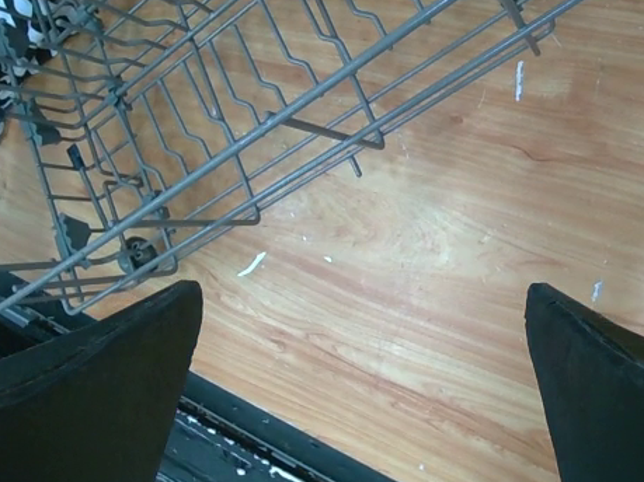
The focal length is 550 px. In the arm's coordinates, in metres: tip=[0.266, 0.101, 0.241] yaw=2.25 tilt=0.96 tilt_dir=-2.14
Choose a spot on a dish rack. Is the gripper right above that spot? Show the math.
Dish rack: pixel (169, 119)
Spot straight below the gripper: (515, 263)
Error right in the image ≈ -0.296 m
Error up in the image ≈ 0.118 m
Image right, in the arm's axes = (cos(yaw), sin(yaw)) = (cos(2.25), sin(2.25)) = (-0.628, 0.778)
Image up, in the arm's axes = (-sin(yaw), cos(yaw)) = (-0.778, -0.628)
Move = error right × image right + error up × image up = -0.296 × (-0.628, 0.778) + 0.118 × (-0.778, -0.628) = (0.094, -0.304) m
Goal = tip + move = (0.266, 0.101) + (0.094, -0.304) = (0.360, -0.203) m
Length of the move = √(0.094² + (-0.304)²) = 0.318 m
Lined up (within 0.02 m)? 0.318 ≥ 0.02, so no
